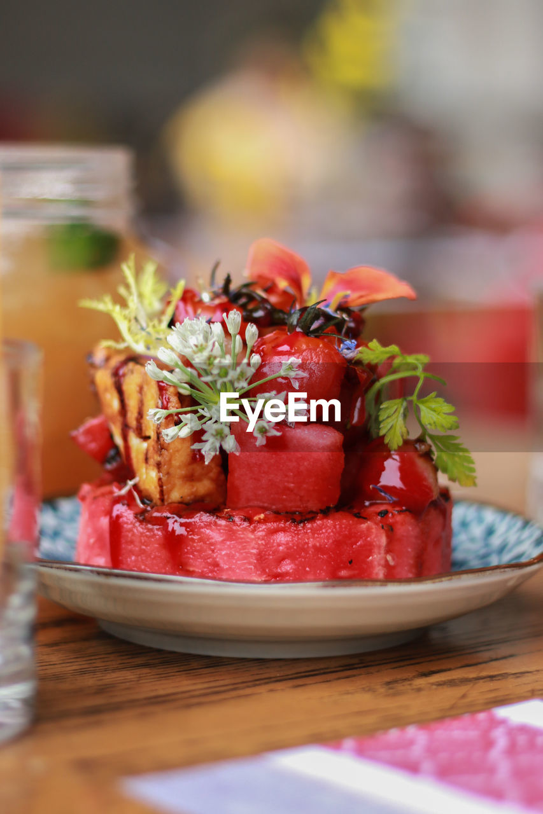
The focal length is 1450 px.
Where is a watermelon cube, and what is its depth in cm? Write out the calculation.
Position in the image: (286, 469)
Edges: (228, 478), (342, 460)
Size in the image = sqrt((342 - 228)**2 + (478 - 460)**2) = 115 px
Actual size ~ 3.5 cm
Distance = focal length * actual size / size in the image = 1450 * 3.5 / 115 = 44.1 cm
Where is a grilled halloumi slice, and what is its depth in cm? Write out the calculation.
Position in the image: (146, 436)
Edges: (97, 348), (198, 502)
Size in the image = sqrt((198 - 97)**2 + (502 - 348)**2) = 184 px
Actual size ~ 5.8 cm
Distance = focal length * actual size / size in the image = 1450 * 5.8 / 184 = 45.7 cm
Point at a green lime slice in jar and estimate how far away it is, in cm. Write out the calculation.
Position in the image: (81, 247)
Edges: (47, 247), (118, 247)
Size in the image = 118 - 47 = 71 px
Actual size ~ 3.1 cm
Distance = focal length * actual size / size in the image = 1450 * 3.1 / 71 = 63.3 cm
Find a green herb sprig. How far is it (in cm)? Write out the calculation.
Position in the image: (421, 407)
Edges: (368, 346), (472, 484)
Size in the image = sqrt((472 - 368)**2 + (484 - 346)**2) = 173 px
Actual size ~ 5.4 cm
Distance = focal length * actual size / size in the image = 1450 * 5.4 / 173 = 45.3 cm
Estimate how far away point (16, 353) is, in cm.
36.7
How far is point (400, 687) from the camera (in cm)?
41.2
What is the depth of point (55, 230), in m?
0.637
